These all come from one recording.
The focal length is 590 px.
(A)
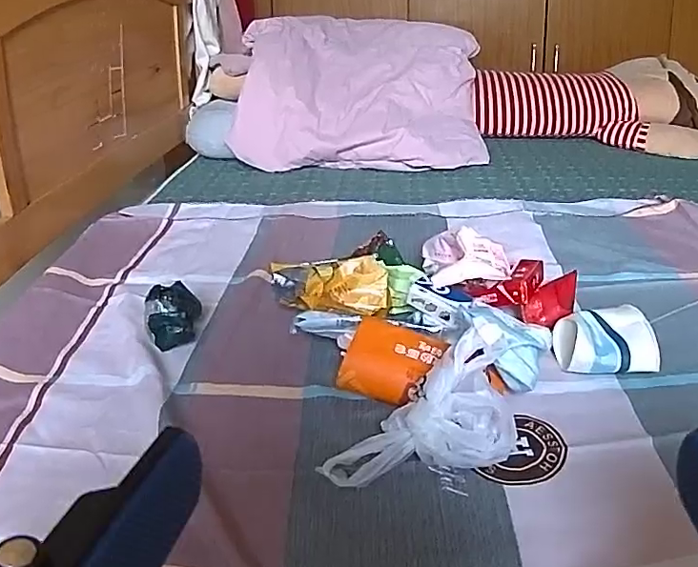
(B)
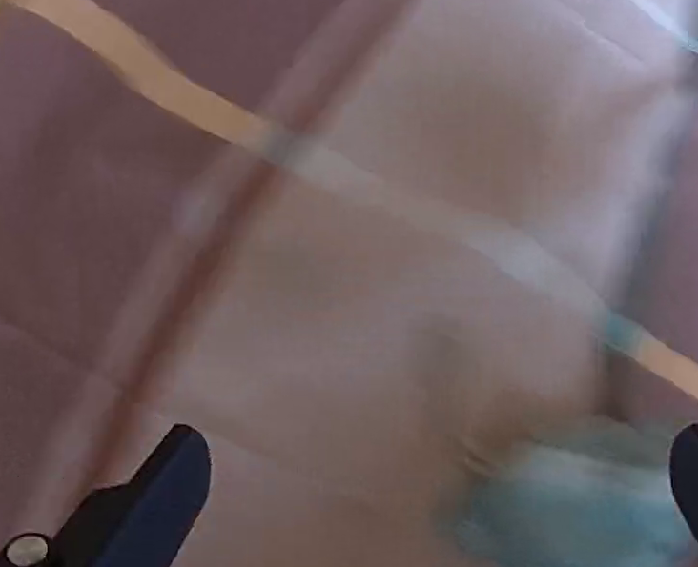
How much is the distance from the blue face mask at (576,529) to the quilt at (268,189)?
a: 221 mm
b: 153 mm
b

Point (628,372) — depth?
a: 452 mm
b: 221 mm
b

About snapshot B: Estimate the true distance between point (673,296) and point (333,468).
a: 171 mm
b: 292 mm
a

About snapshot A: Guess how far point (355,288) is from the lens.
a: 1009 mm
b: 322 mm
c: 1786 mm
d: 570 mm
d

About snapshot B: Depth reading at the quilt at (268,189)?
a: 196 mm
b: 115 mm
a

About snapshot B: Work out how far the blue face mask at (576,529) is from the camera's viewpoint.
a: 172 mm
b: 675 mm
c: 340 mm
a

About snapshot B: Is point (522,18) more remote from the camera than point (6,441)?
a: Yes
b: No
a

